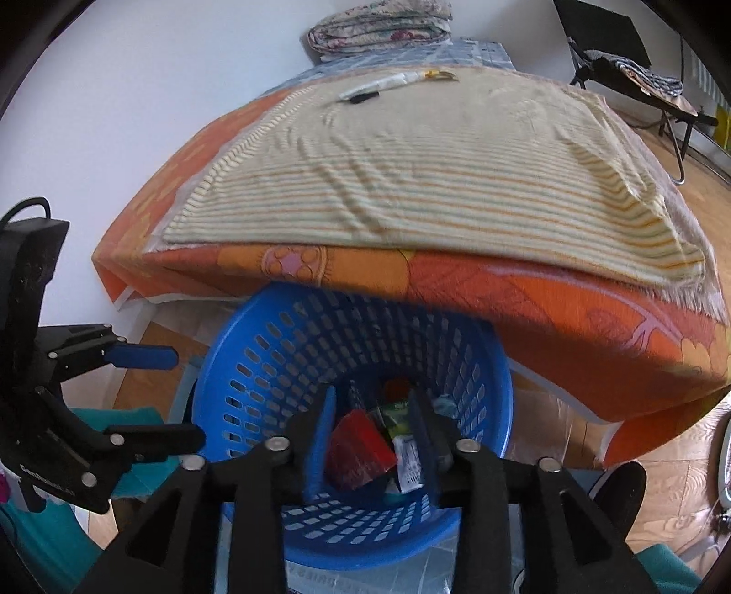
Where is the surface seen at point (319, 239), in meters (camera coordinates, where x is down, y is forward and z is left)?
(-0.053, 0.185, 0.033)

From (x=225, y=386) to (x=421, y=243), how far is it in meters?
0.21

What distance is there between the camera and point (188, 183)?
32.1 cm

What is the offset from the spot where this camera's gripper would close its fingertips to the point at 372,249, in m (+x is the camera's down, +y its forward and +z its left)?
(-0.079, 0.043, -0.002)

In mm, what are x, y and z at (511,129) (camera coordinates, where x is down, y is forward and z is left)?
(-189, 208, -143)

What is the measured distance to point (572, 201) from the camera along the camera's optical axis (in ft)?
0.50

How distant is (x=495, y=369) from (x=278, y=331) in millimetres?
217

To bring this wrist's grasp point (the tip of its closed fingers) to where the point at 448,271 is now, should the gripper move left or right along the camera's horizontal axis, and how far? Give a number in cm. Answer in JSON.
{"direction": "right", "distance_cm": 4.4}

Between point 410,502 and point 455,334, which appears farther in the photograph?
point 410,502

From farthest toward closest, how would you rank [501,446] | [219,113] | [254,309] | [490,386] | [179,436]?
[219,113] > [254,309] > [490,386] > [501,446] > [179,436]

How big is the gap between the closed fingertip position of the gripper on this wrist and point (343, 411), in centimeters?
28.7

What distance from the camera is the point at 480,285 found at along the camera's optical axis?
0.474 feet

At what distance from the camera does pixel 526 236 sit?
147 mm

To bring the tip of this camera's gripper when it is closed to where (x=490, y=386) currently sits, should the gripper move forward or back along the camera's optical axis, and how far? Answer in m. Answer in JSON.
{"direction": "forward", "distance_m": 0.047}

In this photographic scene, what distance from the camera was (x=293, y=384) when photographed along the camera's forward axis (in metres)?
0.34

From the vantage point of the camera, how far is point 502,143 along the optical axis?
0.642ft

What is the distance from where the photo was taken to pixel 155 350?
161mm

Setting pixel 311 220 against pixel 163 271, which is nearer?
pixel 311 220

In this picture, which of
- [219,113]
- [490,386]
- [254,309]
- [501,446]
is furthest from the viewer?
[219,113]

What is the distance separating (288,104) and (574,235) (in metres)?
0.50

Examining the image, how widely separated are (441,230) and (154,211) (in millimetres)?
493

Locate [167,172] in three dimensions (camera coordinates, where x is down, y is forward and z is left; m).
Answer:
(-0.371, 0.511, 0.513)

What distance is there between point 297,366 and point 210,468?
0.27 m

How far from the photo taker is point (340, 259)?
0.17 m

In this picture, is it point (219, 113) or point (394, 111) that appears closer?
point (394, 111)

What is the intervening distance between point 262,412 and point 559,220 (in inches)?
13.12

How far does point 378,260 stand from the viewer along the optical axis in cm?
16.7
